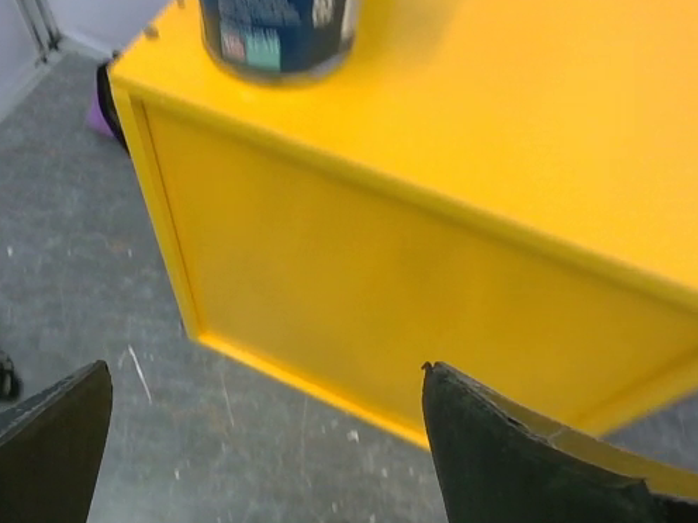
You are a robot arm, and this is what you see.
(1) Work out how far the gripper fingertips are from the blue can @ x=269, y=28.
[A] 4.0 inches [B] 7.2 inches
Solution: [B] 7.2 inches
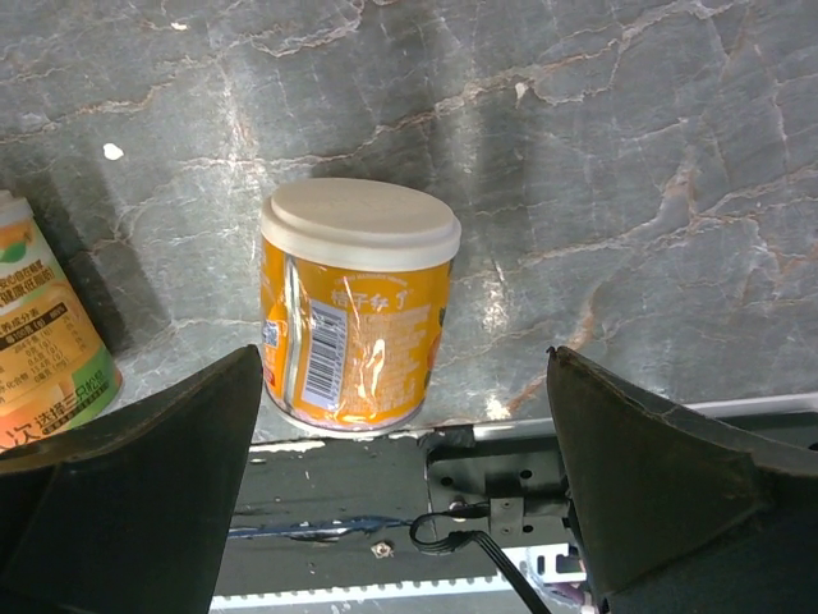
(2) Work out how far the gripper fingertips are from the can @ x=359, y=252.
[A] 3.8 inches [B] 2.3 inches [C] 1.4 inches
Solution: [C] 1.4 inches
